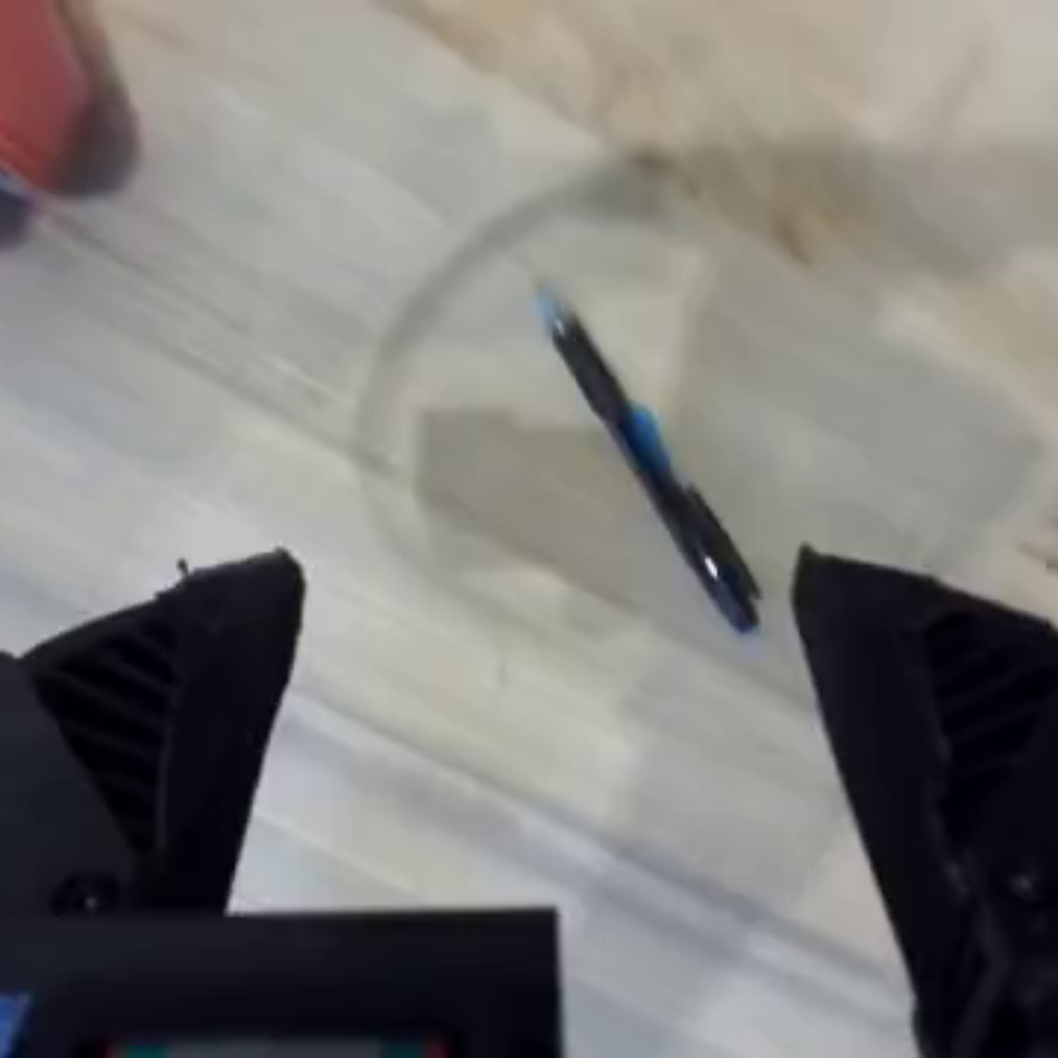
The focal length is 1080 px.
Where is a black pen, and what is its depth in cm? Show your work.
Position in the image: (700, 539)
Edges: (546, 290), (754, 624)
Apparent size = sqrt((754 - 546)**2 + (624 - 290)**2) = 393 px
Physical size ~ 13.7 cm
Depth = focal length * physical size / apparent size = 1080 * 13.7 / 393 = 37.6 cm
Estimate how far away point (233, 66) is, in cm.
34.5
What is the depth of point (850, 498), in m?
0.374
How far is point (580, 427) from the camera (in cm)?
37.1
